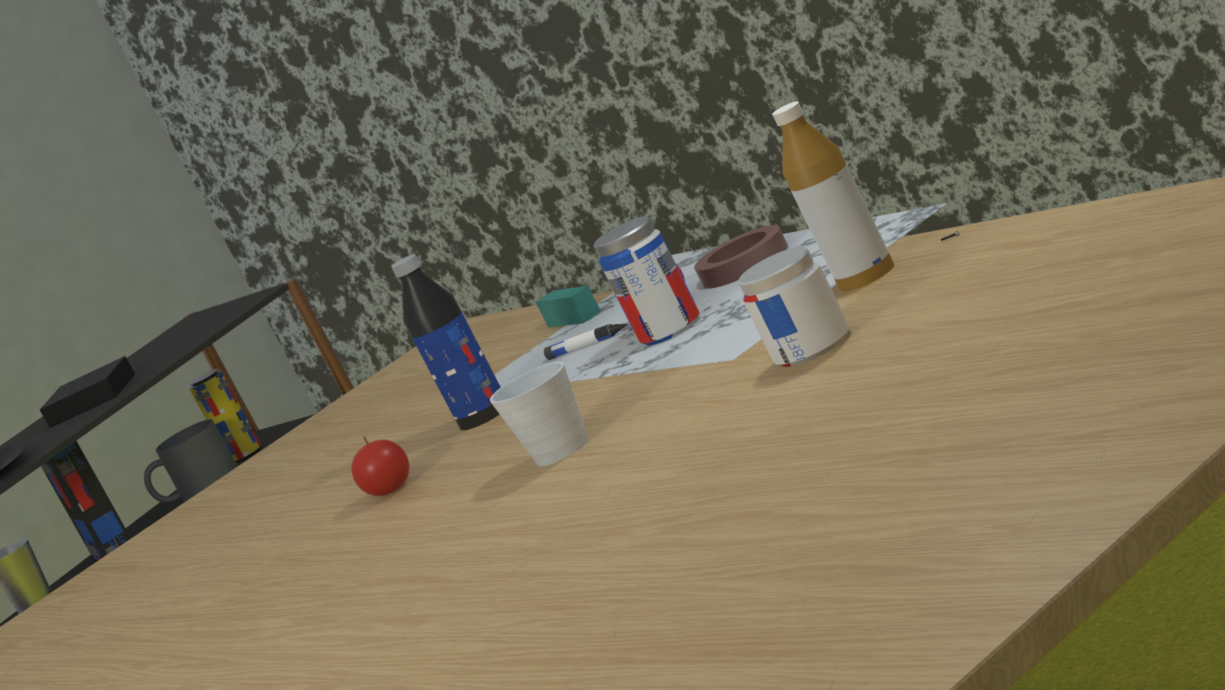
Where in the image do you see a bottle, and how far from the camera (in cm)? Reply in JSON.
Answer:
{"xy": [830, 202], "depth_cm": 296.0}

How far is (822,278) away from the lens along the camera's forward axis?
281.5 centimetres

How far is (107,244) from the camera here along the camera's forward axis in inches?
268.08

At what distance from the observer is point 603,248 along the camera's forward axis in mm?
3145

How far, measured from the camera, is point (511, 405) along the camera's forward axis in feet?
9.477

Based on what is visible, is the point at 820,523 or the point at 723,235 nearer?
the point at 820,523

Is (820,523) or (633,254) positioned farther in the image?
(633,254)

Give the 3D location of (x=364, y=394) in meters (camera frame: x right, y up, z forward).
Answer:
(-0.317, -0.063, 3.657)

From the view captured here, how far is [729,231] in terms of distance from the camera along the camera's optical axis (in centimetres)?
618.2

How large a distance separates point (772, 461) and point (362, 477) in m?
0.667

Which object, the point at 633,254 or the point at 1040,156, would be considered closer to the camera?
the point at 633,254

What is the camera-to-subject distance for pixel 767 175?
6054mm

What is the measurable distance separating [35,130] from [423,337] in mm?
3748

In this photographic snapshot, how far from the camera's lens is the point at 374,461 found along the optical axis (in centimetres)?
308.4

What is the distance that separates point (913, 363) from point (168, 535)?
1.156 meters

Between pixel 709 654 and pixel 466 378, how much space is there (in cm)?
105.9

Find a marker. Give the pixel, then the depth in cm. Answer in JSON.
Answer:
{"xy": [582, 341], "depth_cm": 331.1}

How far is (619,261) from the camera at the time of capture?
3138 millimetres

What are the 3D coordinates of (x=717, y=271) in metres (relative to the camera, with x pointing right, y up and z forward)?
(0.120, 0.084, 3.275)
